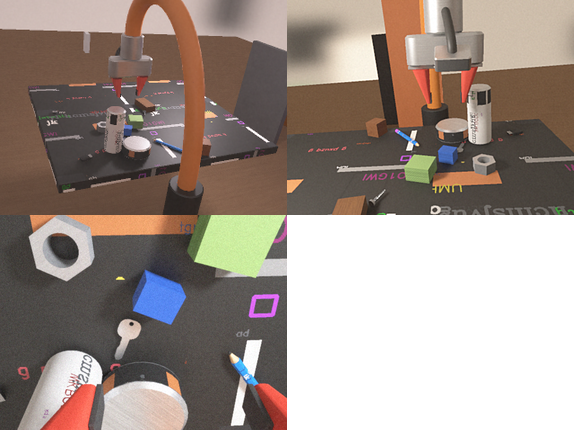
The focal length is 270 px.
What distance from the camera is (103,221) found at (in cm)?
19.8

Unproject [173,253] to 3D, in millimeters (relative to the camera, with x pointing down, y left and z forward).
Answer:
(-54, -23, 211)

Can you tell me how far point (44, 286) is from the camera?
0.22 meters

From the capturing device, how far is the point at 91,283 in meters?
0.22

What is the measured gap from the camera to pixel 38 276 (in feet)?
0.71

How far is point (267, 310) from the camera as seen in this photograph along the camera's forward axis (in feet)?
0.79

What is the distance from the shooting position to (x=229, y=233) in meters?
0.18

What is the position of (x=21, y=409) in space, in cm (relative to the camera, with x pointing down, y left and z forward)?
(8.9, 12.5, 28.5)

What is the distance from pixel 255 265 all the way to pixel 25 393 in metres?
0.24

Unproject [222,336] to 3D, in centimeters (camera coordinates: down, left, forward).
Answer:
(1.2, -7.1, 25.1)

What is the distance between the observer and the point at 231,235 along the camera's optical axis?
17.8cm

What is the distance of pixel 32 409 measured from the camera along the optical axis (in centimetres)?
19.1

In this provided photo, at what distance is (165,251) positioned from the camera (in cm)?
21.0
